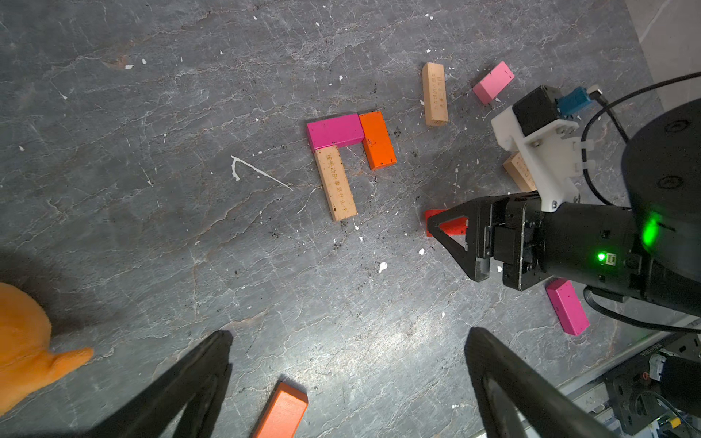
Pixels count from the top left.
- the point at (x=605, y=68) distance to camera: 17 in
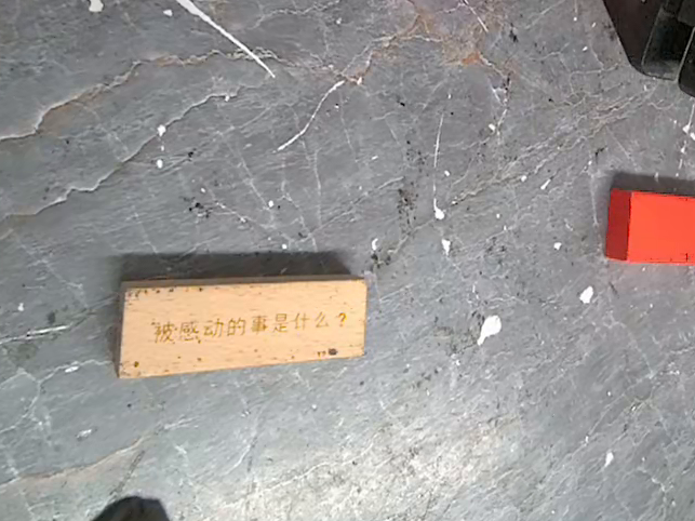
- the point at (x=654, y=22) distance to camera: 8 in
